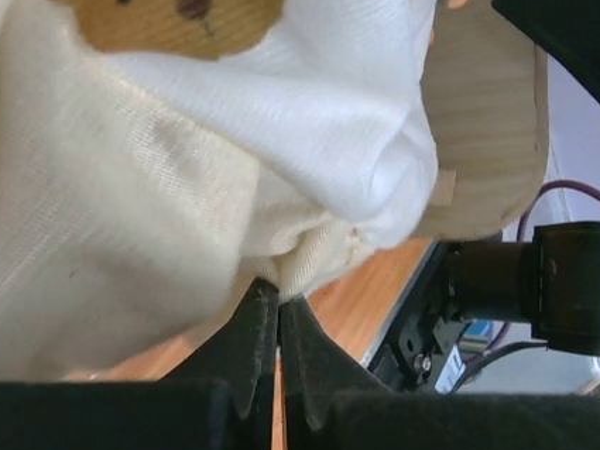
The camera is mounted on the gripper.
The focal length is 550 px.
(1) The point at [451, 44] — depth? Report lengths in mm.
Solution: It's roughly 192 mm from the lens.
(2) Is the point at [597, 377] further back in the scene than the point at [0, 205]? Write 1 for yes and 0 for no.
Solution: 1
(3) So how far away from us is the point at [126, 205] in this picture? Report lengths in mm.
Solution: Depth: 106 mm.
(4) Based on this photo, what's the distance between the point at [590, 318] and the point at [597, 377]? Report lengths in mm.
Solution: ~486 mm
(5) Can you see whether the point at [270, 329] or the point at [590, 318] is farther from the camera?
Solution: The point at [590, 318] is further.
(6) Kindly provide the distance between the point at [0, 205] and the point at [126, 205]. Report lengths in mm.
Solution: They're about 24 mm apart.
